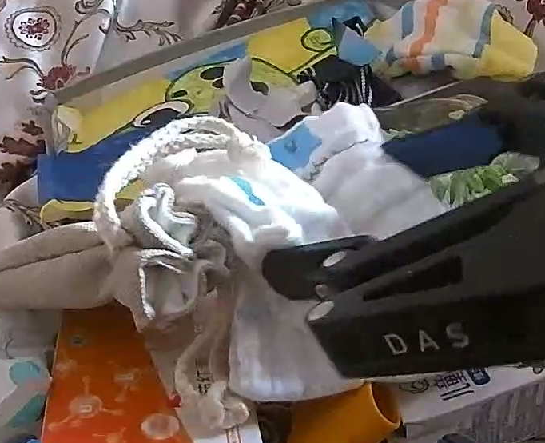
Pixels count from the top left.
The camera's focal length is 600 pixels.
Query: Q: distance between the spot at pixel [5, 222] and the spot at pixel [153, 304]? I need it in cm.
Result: about 25.2 cm
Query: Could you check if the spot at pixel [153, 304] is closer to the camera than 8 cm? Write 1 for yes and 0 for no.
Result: 0
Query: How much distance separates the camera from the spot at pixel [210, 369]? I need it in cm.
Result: about 21.2 cm
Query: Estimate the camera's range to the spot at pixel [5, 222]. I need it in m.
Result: about 0.399 m
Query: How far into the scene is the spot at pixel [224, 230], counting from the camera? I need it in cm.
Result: about 19.5 cm
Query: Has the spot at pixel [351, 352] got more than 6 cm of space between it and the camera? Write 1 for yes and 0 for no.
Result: 1
